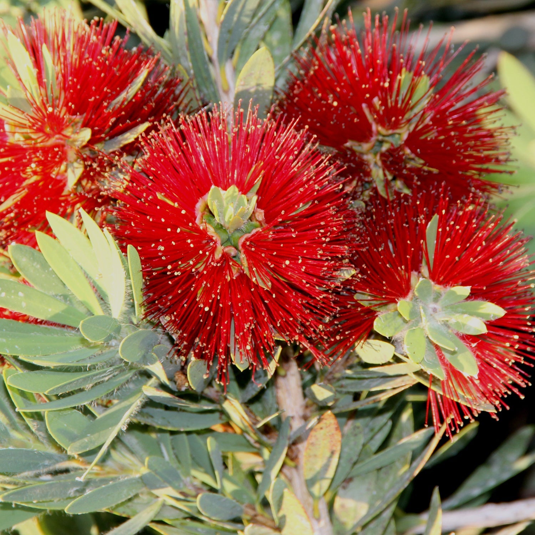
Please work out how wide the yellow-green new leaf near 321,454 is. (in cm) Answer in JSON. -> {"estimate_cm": 0.9}
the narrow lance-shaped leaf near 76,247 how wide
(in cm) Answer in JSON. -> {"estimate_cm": 0.5}
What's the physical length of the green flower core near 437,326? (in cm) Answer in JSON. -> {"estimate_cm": 3.1}
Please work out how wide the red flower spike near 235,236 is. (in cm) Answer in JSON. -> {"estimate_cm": 6.1}
